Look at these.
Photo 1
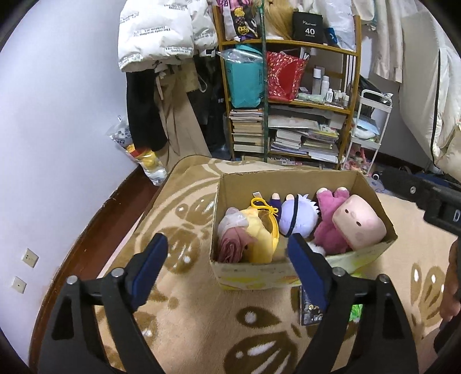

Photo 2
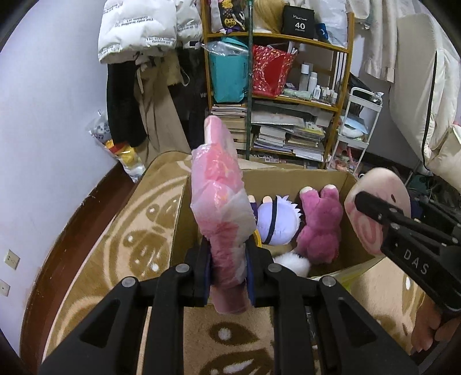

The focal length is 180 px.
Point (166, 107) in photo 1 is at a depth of 83 cm.
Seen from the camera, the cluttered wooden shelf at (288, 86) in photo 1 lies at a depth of 74 cm.
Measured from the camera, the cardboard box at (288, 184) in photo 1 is 28 cm away.
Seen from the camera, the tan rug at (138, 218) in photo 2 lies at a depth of 33 cm.
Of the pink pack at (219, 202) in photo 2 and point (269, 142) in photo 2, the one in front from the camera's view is the pink pack at (219, 202) in photo 2.
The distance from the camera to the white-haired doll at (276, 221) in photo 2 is 23 cm.
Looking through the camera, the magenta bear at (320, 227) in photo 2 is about 22 cm away.
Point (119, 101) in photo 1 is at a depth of 82 cm.
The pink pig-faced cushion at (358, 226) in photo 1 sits 17 cm from the camera.
